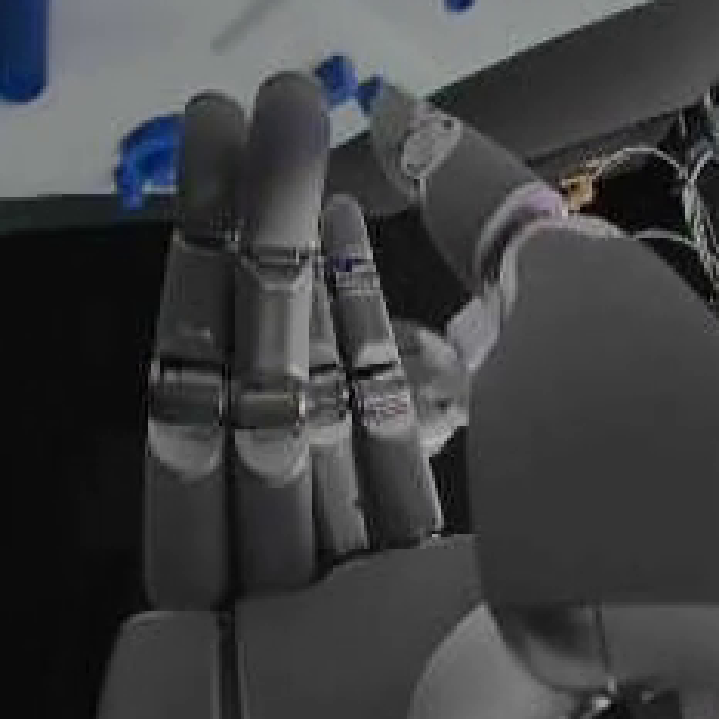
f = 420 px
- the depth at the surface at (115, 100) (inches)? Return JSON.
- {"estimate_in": 6.7}
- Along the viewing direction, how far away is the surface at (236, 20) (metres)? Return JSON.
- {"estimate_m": 0.148}
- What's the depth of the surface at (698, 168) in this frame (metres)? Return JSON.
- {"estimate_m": 0.843}
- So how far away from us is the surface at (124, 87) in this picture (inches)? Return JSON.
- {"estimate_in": 6.5}
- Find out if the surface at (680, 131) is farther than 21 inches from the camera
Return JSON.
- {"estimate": true}
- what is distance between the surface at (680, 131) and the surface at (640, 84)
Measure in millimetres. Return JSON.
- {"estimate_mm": 1139}
